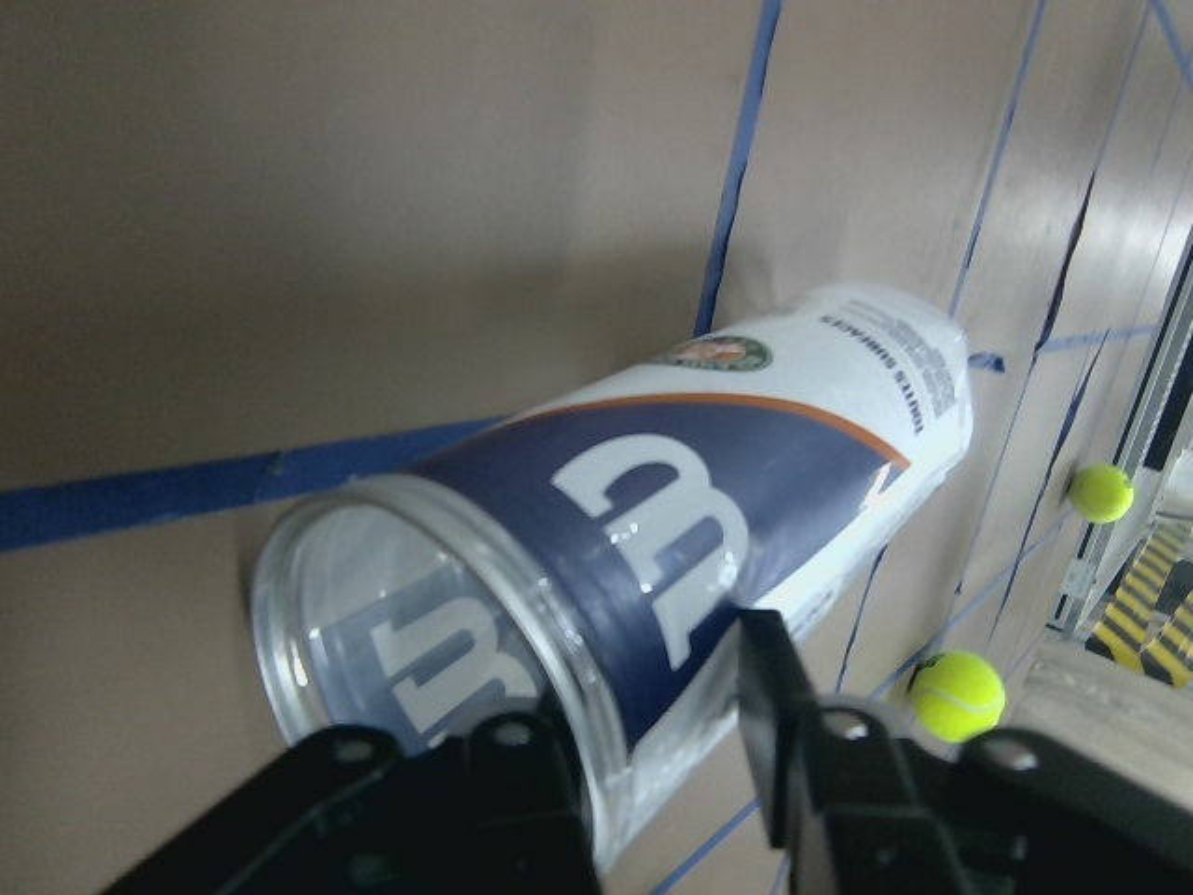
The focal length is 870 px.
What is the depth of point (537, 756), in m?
0.106
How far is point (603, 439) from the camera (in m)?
0.156
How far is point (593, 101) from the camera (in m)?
0.197
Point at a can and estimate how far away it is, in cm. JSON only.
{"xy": [569, 560], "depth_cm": 13.3}
